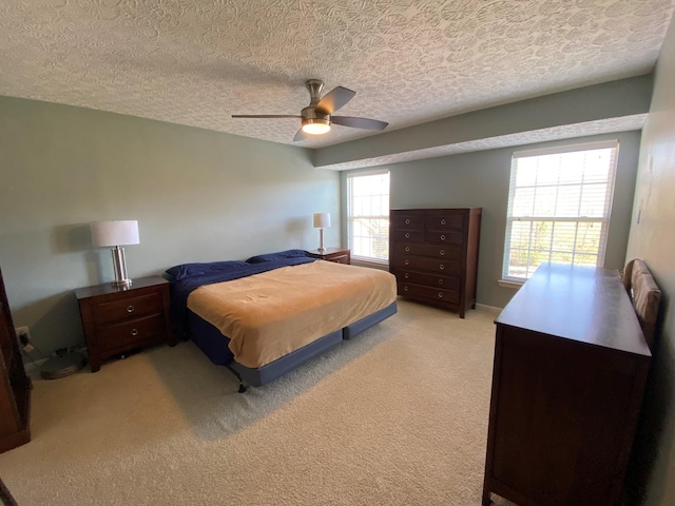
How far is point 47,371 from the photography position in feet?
7.91

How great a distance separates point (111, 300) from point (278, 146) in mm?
3027

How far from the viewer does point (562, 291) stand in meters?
1.68

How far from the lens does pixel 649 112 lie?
6.96 ft

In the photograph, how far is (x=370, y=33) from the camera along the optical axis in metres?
1.64

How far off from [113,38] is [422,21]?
1.83m

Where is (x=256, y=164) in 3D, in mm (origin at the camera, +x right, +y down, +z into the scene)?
(-1210, -1321, 4082)

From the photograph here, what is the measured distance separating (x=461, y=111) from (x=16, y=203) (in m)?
4.46

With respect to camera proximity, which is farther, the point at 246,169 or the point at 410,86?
the point at 246,169

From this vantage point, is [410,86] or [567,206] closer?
[410,86]

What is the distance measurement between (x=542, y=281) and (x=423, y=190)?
2.67 m

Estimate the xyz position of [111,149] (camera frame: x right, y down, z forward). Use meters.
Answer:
(-2.41, -1.11, 2.90)

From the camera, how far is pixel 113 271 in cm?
299

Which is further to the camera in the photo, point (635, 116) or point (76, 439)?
point (635, 116)

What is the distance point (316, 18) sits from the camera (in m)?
1.51

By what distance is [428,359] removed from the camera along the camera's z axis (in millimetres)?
2650

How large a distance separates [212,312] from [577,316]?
242 centimetres

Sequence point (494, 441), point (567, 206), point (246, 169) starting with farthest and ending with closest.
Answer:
1. point (246, 169)
2. point (567, 206)
3. point (494, 441)

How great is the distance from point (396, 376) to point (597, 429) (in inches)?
58.3

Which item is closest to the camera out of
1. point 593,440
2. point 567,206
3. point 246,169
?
point 593,440

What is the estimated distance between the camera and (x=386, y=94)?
2533 millimetres

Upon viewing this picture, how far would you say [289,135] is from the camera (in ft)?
12.6

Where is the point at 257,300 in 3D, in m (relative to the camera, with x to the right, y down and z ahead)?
(-0.68, 0.41, 2.34)
